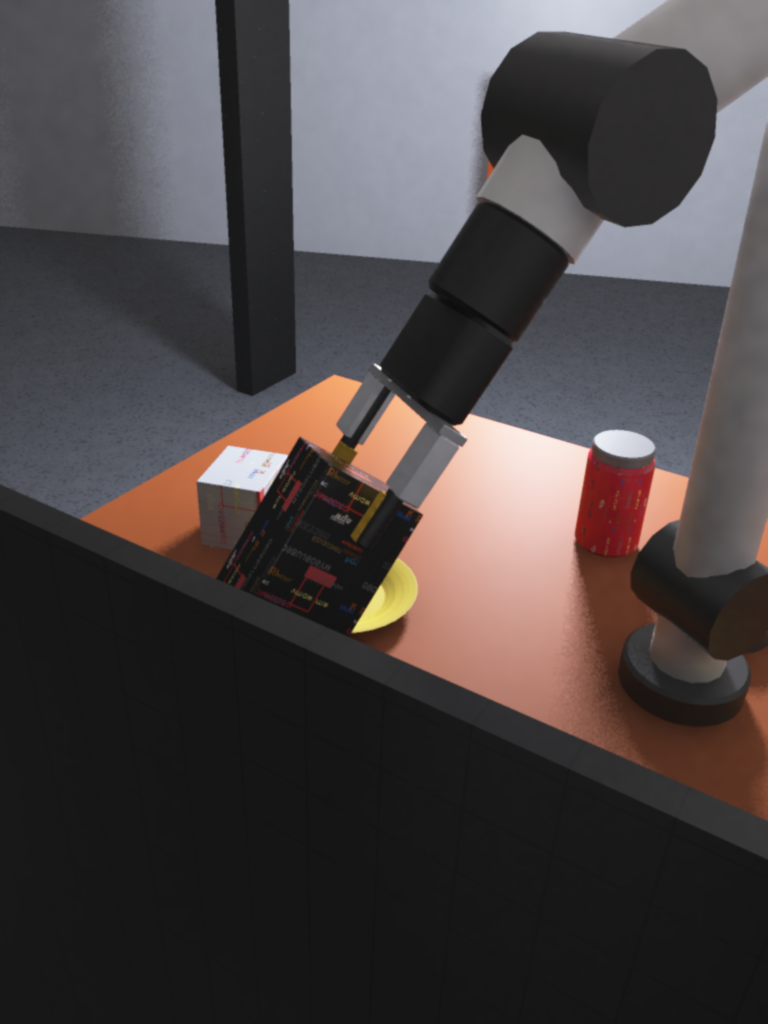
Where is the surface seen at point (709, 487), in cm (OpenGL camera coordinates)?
(27.1, 2.0, -76.5)

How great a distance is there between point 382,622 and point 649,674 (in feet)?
0.884

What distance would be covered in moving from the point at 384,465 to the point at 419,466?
755mm

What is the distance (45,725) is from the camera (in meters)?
0.671

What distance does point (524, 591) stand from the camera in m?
1.036

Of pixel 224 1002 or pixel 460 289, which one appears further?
pixel 224 1002

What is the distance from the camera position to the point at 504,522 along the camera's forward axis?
115.8cm

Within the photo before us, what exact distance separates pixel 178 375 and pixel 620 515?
2.418 metres

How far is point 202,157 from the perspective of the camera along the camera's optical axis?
172.57 inches

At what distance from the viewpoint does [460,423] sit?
54.3cm

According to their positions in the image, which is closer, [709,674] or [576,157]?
[576,157]

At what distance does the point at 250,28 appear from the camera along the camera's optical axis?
2553 millimetres

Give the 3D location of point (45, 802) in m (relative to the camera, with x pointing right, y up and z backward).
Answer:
(-0.270, -0.231, -0.733)

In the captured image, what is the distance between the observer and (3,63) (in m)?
4.317

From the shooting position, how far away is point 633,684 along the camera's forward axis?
879 millimetres

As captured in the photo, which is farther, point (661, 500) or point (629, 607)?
point (661, 500)

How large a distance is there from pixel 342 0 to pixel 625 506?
3.643 metres

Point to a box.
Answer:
(317, 541)
